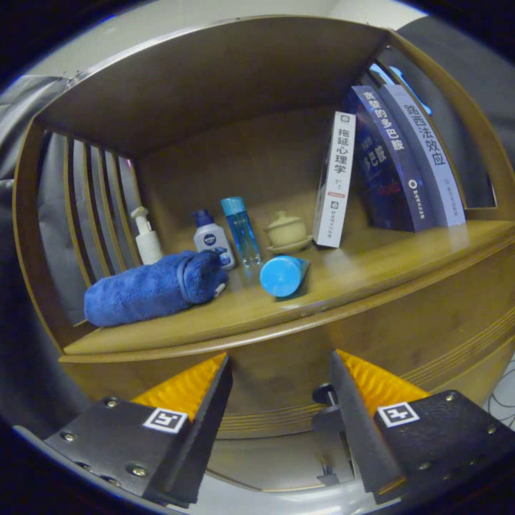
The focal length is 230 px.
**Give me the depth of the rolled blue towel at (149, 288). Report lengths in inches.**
I'd estimate 8.2 inches.

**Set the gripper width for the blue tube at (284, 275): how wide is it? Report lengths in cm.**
My estimate is 3.4 centimetres.

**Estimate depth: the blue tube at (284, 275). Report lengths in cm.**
17.3 centimetres or so.

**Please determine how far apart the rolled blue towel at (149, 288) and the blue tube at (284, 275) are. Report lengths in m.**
It's about 0.139 metres.

